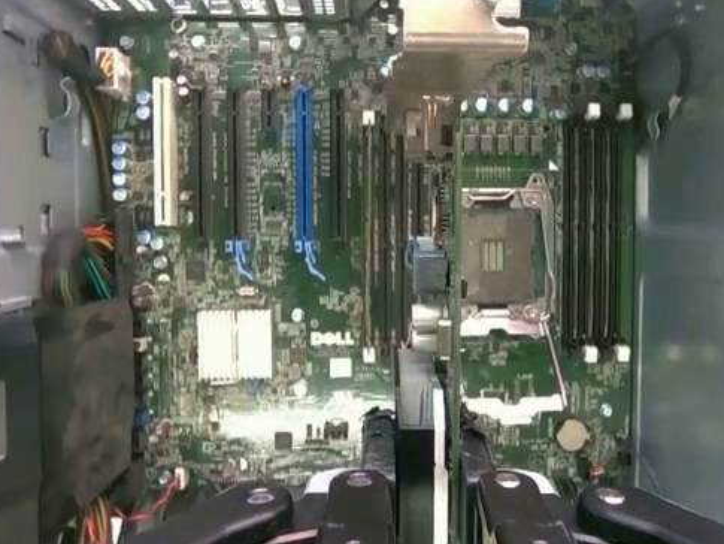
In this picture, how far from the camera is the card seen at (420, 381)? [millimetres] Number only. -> 146
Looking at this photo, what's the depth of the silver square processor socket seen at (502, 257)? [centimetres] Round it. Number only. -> 36
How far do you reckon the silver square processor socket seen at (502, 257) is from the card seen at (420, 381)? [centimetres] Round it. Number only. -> 23
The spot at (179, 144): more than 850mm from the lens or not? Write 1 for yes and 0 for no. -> 0
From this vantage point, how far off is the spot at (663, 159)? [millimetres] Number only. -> 331
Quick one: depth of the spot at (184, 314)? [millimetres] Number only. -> 363
